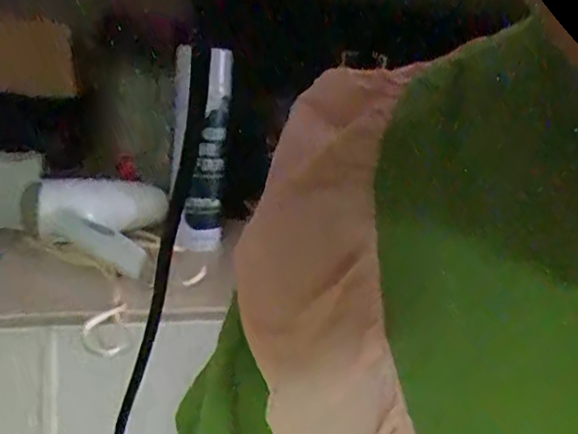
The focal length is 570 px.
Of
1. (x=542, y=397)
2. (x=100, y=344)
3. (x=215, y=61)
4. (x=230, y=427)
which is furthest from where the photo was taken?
(x=215, y=61)

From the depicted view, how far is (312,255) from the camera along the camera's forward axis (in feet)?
0.579

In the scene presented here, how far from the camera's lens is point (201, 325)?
0.504 meters

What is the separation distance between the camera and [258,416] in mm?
179

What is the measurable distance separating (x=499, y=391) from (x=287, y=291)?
0.066m

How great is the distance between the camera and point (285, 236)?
6.90 inches

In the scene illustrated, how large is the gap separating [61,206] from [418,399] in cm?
51.8

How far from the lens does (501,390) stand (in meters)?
0.157

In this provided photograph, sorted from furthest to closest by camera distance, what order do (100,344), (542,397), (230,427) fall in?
(100,344) → (230,427) → (542,397)

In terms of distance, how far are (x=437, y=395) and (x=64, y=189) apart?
1.748 ft

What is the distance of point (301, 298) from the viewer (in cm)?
17.5

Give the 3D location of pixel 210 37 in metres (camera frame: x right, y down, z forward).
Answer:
(-0.083, -0.189, 0.596)

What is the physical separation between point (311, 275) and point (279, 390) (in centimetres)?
3.6

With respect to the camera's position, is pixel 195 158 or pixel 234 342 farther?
pixel 195 158

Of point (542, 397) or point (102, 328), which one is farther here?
point (102, 328)

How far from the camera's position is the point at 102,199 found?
2.104 ft

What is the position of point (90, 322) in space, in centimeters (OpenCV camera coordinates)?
(-15.8, 8.4, 45.4)

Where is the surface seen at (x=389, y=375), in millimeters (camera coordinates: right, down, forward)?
(31, 48, 173)

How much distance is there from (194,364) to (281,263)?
36.4 cm

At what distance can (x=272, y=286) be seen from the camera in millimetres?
174

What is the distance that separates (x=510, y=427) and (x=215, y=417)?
85 millimetres

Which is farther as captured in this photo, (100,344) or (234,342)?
(100,344)

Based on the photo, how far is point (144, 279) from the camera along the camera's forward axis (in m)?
0.530
